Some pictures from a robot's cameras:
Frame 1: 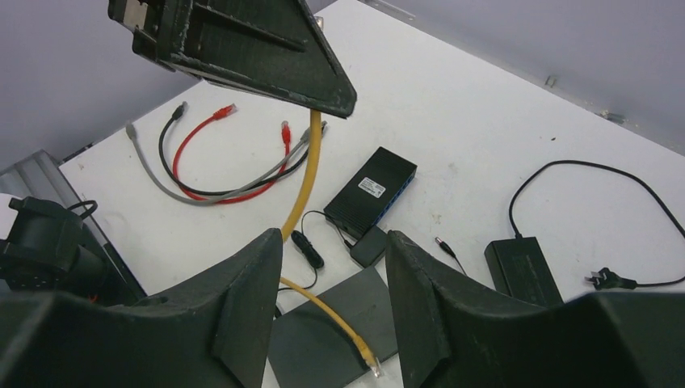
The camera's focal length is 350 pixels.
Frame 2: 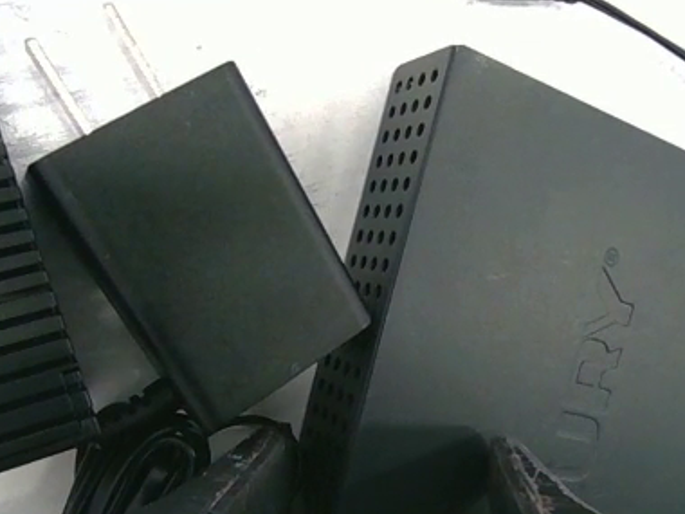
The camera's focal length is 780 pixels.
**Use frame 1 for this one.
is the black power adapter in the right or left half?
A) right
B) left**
A)

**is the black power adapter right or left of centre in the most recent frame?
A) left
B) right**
A)

